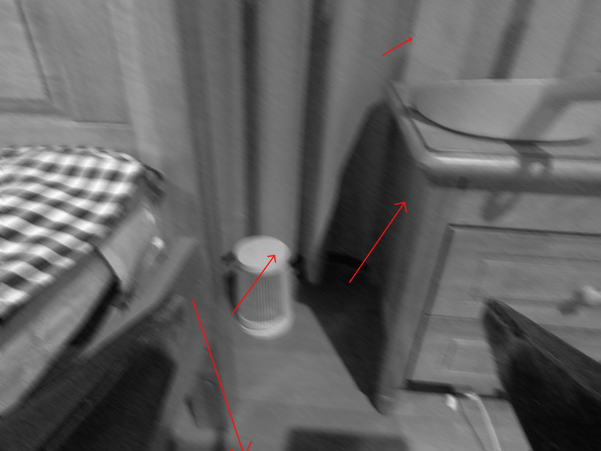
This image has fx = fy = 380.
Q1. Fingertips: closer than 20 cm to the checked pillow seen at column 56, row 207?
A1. No

